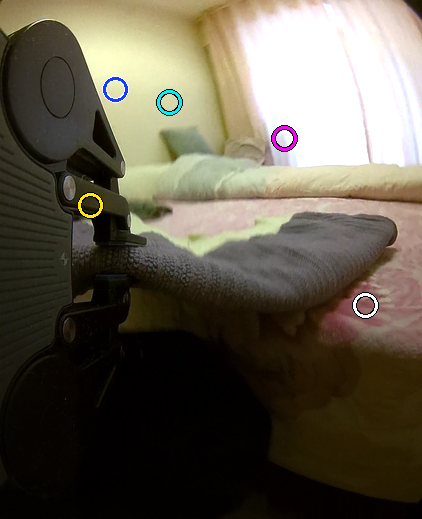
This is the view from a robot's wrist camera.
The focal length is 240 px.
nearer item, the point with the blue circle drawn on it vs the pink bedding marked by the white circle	The pink bedding marked by the white circle
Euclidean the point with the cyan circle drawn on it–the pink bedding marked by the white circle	88.3 inches
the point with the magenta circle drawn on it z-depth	77.4 inches
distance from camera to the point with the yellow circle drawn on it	2.7 inches
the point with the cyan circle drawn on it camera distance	72.4 inches
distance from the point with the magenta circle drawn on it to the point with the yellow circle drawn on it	92.9 inches
